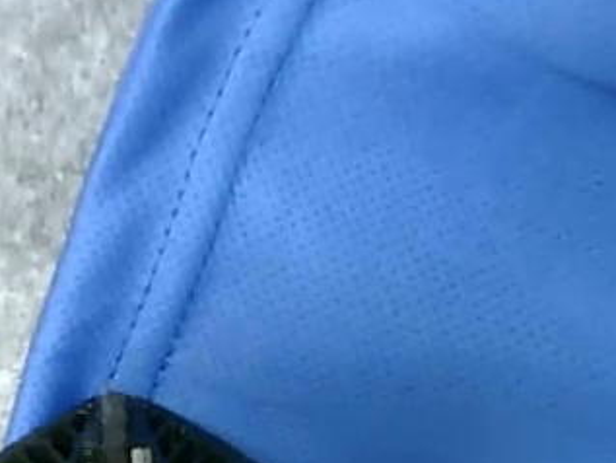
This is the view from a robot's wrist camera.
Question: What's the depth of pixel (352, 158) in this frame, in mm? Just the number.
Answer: 118

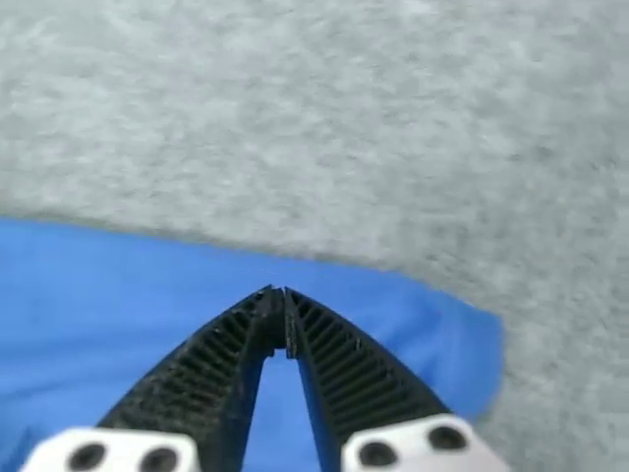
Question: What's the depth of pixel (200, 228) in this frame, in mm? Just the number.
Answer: 211

